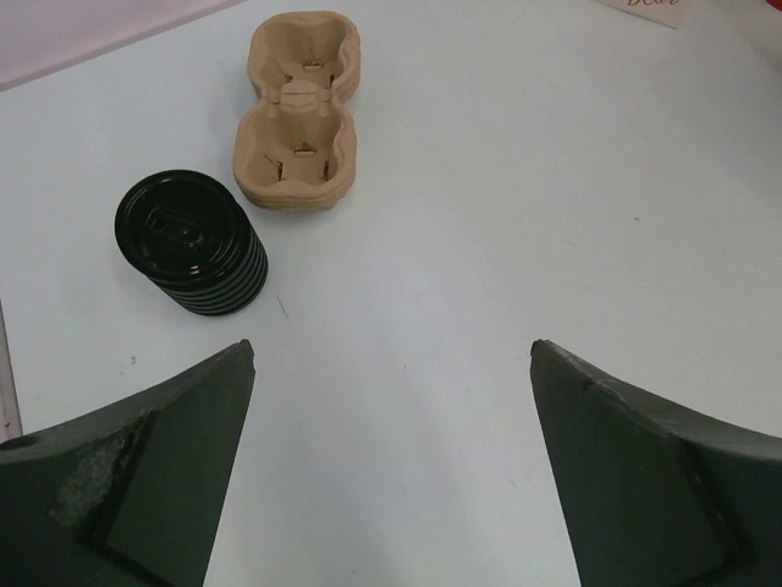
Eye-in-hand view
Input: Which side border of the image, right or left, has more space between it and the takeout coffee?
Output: right
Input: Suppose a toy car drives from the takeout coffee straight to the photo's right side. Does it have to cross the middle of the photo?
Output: yes
